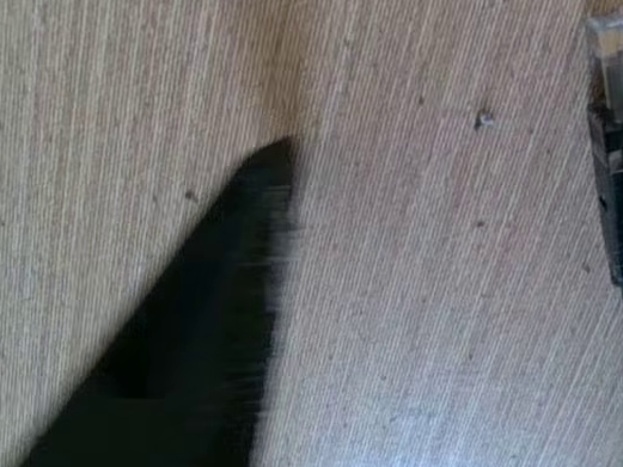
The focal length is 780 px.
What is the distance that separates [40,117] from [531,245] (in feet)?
0.238

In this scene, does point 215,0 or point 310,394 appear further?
point 310,394

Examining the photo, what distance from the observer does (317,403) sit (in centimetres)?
13.4

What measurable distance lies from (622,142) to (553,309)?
31 mm

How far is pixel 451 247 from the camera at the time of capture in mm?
115

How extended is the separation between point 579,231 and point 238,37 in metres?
0.056

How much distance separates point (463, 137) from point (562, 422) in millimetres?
55

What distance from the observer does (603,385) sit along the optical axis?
0.406 ft

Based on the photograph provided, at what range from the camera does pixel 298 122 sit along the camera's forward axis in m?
0.110

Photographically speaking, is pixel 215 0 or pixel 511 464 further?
pixel 511 464

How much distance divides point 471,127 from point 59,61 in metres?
0.057

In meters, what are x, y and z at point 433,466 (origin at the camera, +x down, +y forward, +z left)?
(0.041, 0.137, -0.022)

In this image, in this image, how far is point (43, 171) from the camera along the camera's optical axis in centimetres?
12.0

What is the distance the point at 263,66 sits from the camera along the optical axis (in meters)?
0.107

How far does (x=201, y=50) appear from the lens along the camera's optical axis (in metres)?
0.108

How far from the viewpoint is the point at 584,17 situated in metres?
0.098

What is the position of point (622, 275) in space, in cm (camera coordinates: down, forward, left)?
(0.6, 11.0, -4.6)

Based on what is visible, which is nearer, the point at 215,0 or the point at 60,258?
the point at 215,0

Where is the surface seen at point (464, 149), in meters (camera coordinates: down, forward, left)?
(-0.012, 0.108, -0.022)

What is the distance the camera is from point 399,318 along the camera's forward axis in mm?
122

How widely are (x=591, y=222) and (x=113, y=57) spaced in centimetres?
7.1
